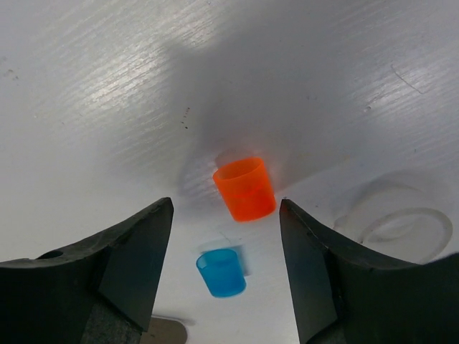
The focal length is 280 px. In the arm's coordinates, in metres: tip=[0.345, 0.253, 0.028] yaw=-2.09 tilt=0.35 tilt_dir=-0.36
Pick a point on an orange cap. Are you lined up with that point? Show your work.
Orange cap: pixel (242, 182)
Where the gripper would land: (224, 205)
Error right in the picture ≈ 0.010 m
Error up in the picture ≈ 0.017 m
Picture right, in the arm's axes = (cos(yaw), sin(yaw)) = (cos(-2.09), sin(-2.09)) = (-0.496, -0.868)
Picture up, in the arm's axes = (-sin(yaw), cos(yaw)) = (0.868, -0.496)
Move = error right · picture right + error up · picture up = 0.010 · (-0.496, -0.868) + 0.017 · (0.868, -0.496) = (0.010, -0.017) m
Goal = tip + move = (0.345, 0.253) + (0.010, -0.017) = (0.355, 0.236) m
Length of the move = √(0.010² + (-0.017)²) = 0.01972 m
Lined up (within 0.02 m)? 0.01972 < 0.02, so yes
